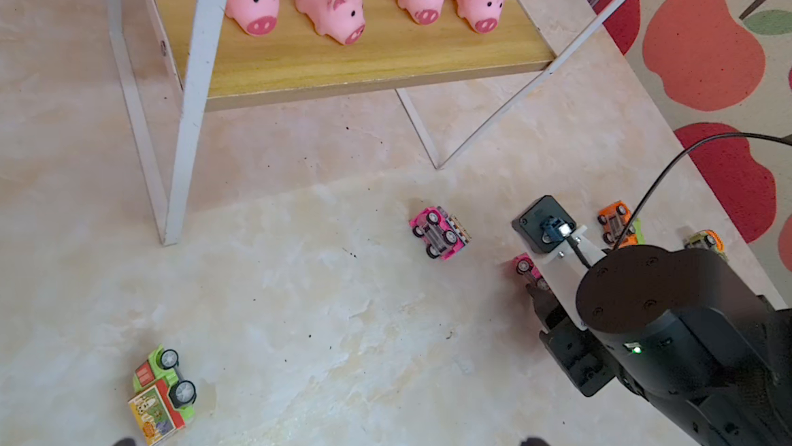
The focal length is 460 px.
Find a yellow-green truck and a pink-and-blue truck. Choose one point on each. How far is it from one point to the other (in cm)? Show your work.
Yellow-green truck: pixel (162, 397), depth ≈ 28.1 cm
Pink-and-blue truck: pixel (440, 233), depth ≈ 42.3 cm
Difference across the image ≈ 22.1 cm
Depth difference = 42.3 - 28.1 = 14.2 cm
Distance = √(difference across the image² + depth difference²) = √(22.1² + 14.2²) = 26.3 cm
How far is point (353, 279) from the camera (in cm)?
39.4
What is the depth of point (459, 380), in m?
0.386
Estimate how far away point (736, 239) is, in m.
0.625
